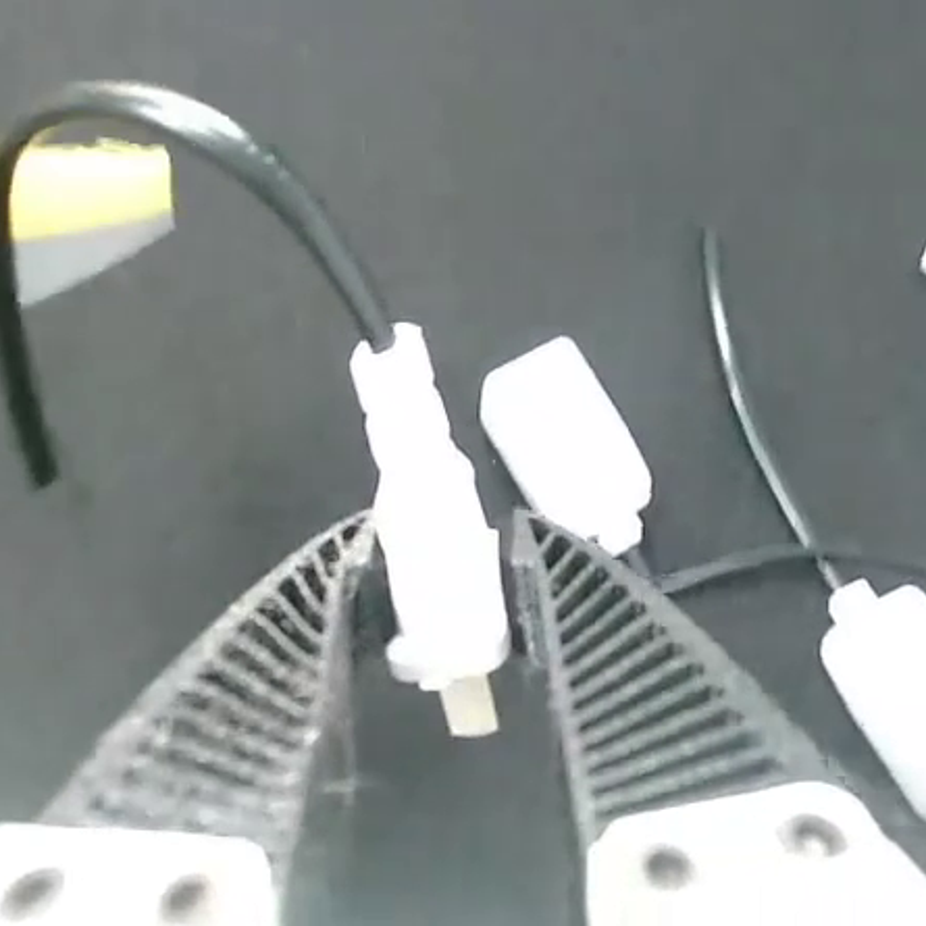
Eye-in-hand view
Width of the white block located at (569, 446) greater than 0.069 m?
no

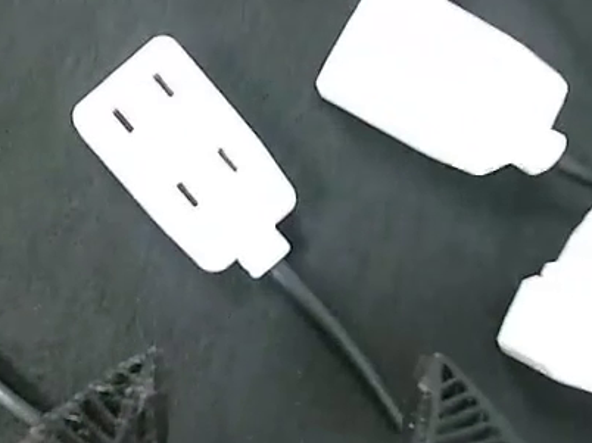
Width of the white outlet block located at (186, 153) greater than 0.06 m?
no

